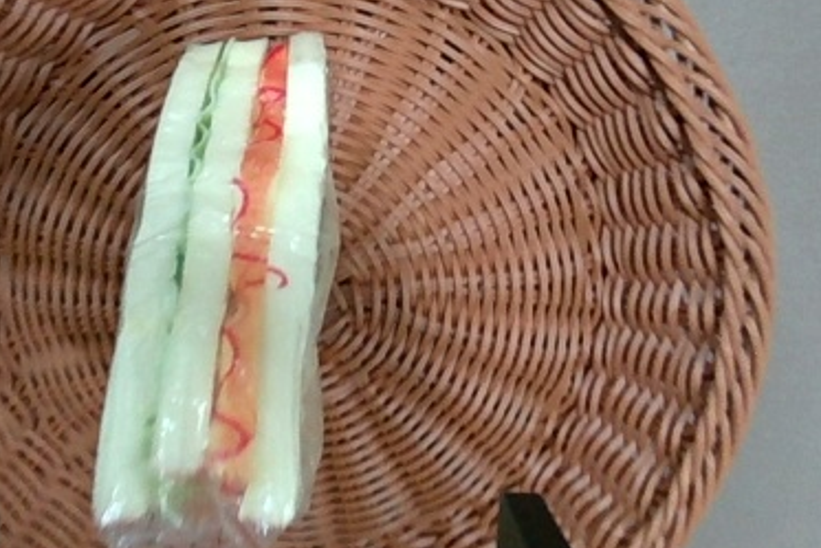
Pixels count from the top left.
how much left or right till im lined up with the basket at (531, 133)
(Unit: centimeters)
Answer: right: 8.6 centimeters
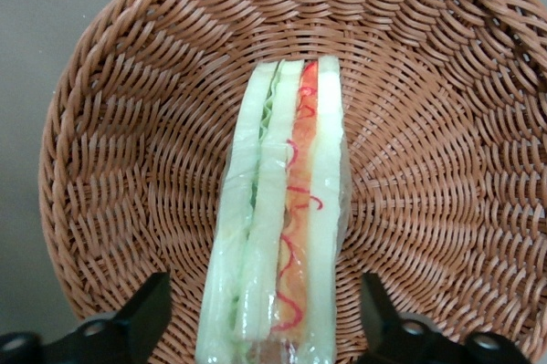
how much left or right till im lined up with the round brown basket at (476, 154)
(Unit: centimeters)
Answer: right: 12.3 centimeters
